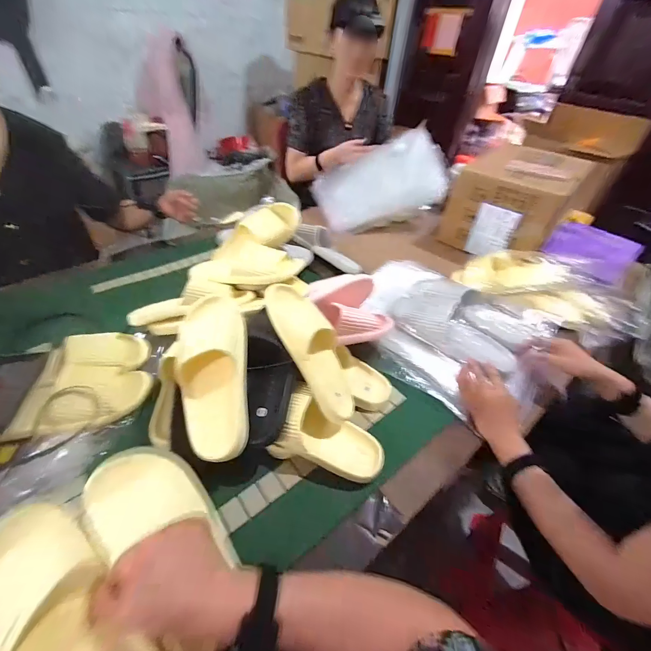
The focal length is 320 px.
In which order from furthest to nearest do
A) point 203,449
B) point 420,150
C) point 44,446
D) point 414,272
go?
1. point 420,150
2. point 414,272
3. point 44,446
4. point 203,449

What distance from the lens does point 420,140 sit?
1022mm

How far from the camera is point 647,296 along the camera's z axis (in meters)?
0.927

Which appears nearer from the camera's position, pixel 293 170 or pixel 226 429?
pixel 226 429

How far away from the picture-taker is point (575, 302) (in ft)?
2.667

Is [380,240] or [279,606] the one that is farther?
[380,240]

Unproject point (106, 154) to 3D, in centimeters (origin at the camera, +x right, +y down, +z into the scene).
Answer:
(-141.1, -110.2, 205.0)

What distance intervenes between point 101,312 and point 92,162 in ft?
6.090

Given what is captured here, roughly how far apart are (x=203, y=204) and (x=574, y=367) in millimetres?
1440

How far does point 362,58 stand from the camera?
1.124 metres

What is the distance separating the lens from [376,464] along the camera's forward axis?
509mm

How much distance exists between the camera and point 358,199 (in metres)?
1.098

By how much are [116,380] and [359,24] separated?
1.290 m

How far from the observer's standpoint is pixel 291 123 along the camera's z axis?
1309 mm

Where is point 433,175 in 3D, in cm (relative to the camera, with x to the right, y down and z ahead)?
(35.7, -49.4, 105.1)

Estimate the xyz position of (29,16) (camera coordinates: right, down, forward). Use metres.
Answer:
(-1.555, -1.625, 1.672)

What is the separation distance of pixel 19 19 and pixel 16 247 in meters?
1.771

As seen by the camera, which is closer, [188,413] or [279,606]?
[279,606]

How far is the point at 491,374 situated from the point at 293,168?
116.2cm

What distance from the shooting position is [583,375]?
2.202 ft

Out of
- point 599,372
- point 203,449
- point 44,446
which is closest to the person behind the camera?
point 203,449

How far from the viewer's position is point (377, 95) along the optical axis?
1.283 meters

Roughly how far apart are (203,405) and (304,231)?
1.919 ft
